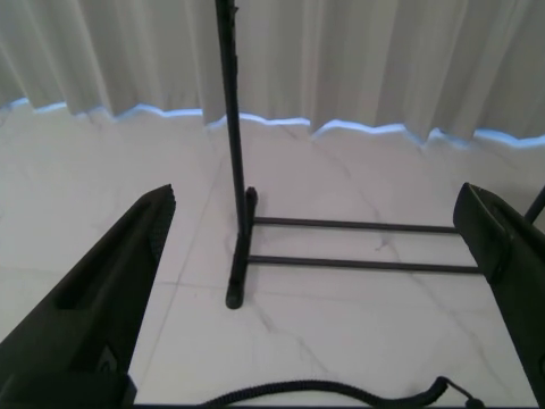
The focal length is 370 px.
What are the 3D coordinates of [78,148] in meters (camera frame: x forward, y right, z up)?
(1.351, -0.699, 0.203)

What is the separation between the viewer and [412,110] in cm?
138.4

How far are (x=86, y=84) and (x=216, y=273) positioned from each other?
3.292 ft

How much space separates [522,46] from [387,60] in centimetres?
43.5

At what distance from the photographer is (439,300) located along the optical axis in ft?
2.918

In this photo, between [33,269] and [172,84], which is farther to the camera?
[172,84]

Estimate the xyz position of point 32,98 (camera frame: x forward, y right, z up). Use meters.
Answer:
(1.497, -0.960, 0.425)

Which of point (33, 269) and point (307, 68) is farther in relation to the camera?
point (307, 68)

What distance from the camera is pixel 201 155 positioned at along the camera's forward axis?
1331 millimetres

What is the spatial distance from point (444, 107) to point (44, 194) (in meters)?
1.400

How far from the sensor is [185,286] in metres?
0.916

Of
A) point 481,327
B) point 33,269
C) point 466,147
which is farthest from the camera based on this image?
point 466,147

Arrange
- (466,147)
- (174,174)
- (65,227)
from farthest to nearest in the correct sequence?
1. (466,147)
2. (174,174)
3. (65,227)

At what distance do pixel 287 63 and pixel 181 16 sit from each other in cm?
39.8

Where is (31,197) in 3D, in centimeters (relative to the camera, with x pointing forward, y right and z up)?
(115.4, -74.3, 2.2)

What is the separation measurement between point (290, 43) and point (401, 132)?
556 mm

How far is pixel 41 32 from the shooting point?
4.239 ft

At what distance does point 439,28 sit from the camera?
1178 mm

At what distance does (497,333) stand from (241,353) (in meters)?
0.587

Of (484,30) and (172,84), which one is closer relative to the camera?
(484,30)

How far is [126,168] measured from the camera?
1.268 metres

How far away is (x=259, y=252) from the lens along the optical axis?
3.286 feet

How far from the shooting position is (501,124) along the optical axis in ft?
4.560
